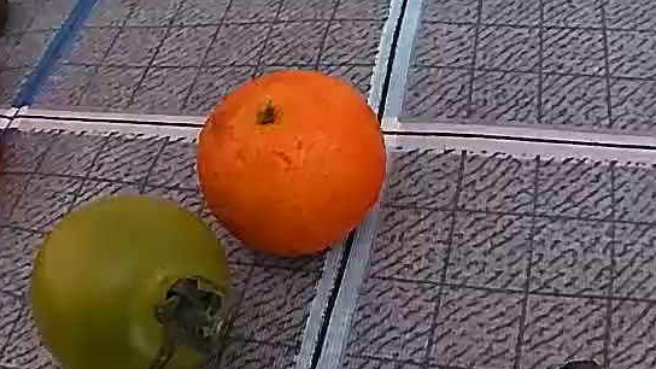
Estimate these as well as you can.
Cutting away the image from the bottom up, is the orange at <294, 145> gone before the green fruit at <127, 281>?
no
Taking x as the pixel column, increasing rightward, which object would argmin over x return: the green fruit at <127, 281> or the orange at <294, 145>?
the green fruit
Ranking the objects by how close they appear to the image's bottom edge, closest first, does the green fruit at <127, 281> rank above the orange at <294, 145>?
yes
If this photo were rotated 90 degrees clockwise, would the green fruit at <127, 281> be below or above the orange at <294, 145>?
above
